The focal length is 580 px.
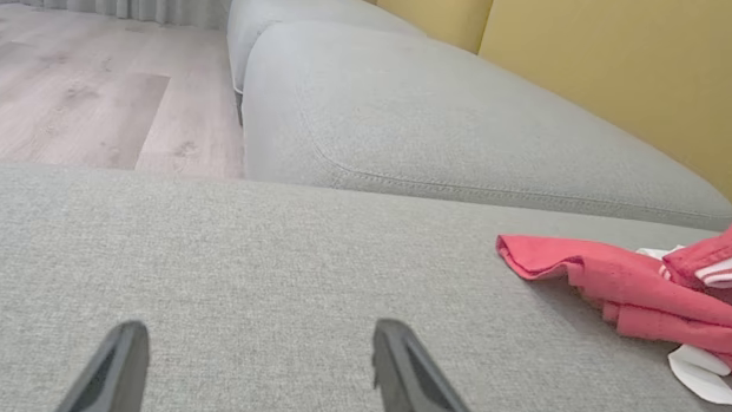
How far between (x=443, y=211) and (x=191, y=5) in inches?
137.03

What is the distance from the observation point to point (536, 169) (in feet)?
2.31

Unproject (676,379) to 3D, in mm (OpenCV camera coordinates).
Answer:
(140, 80, 280)

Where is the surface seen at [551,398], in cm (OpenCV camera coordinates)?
(7.6, 8.0, 24.6)

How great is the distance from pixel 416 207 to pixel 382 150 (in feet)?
0.77

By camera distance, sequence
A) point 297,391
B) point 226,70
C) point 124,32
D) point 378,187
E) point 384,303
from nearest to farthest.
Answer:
point 297,391 → point 384,303 → point 378,187 → point 226,70 → point 124,32

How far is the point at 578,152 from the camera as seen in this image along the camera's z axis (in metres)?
0.77

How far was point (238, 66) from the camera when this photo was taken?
69.49 inches

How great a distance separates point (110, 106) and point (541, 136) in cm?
144.1

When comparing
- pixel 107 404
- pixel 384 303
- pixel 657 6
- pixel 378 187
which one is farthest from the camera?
pixel 657 6

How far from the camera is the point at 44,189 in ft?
1.13

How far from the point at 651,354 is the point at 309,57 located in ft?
2.94

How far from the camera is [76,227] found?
0.976 feet

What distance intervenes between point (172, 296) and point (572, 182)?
1.815ft

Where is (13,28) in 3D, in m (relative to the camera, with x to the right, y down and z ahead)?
(-1.637, -0.846, 2.582)

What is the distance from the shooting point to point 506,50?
1564mm

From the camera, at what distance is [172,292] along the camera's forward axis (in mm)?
256

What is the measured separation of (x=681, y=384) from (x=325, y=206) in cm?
22.5

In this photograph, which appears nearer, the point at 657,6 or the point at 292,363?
the point at 292,363

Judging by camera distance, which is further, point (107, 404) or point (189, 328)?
point (189, 328)

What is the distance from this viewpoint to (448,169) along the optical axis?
2.180ft

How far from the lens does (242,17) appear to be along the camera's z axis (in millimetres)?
2076

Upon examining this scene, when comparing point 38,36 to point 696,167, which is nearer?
point 696,167
